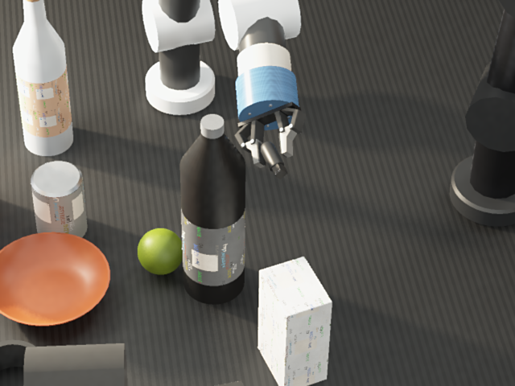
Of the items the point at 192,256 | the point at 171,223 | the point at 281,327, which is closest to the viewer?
the point at 281,327

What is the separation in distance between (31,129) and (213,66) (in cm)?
35.2

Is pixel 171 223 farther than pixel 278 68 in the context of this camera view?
Yes

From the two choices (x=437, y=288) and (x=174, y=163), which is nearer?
(x=437, y=288)

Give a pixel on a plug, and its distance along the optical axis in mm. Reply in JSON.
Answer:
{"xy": [273, 159], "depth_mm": 2052}

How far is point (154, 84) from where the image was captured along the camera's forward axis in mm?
2486

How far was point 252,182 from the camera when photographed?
7.808 ft

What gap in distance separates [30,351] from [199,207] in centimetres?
44.3

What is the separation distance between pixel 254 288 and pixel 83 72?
1.800ft

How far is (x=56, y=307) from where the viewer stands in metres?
2.191

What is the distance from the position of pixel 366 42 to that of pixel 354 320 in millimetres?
617

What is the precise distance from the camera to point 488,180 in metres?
2.291

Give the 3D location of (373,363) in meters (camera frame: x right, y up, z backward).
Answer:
(0.160, -0.234, -2.133)

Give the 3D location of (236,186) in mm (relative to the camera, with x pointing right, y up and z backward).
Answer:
(-28, 8, -2056)

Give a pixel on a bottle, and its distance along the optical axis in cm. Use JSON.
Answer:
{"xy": [213, 215], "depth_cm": 207.6}

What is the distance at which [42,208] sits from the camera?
7.307 ft

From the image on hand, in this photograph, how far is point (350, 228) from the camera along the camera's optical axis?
2.313 meters

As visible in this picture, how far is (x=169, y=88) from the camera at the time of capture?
2477 mm

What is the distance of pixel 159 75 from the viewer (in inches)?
98.41
